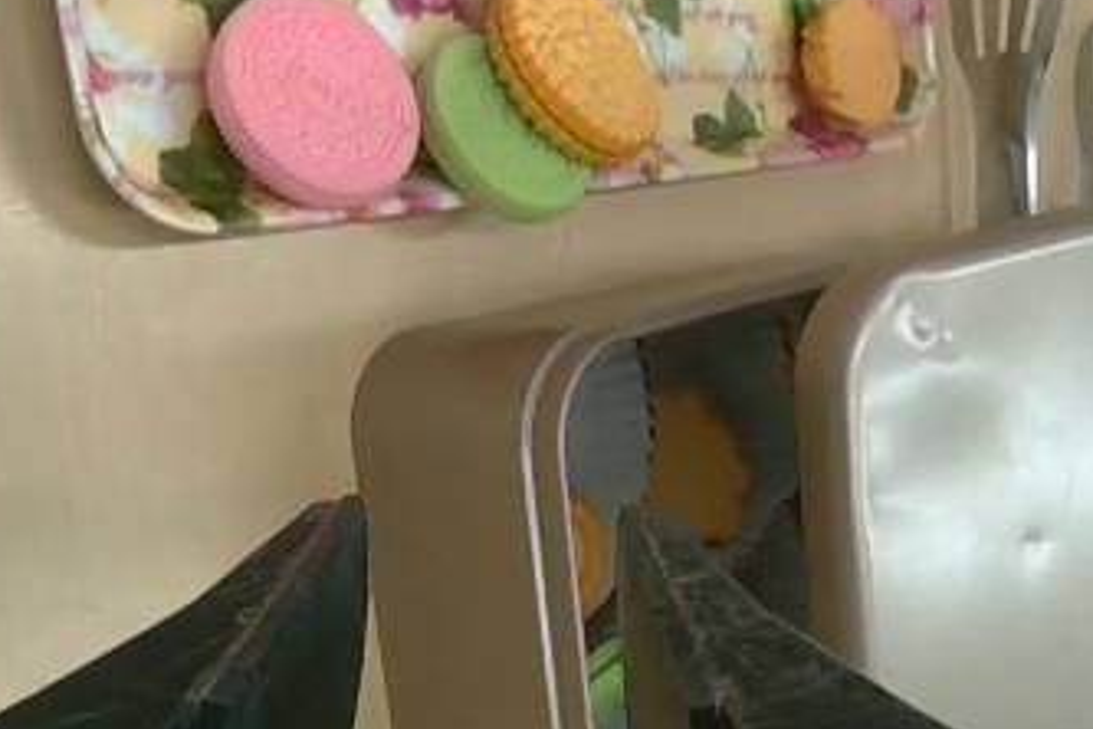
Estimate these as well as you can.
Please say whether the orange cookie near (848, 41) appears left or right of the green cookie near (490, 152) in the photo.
right
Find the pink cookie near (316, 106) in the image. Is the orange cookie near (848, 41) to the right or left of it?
right
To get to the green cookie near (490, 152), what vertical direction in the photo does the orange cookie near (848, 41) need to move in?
down
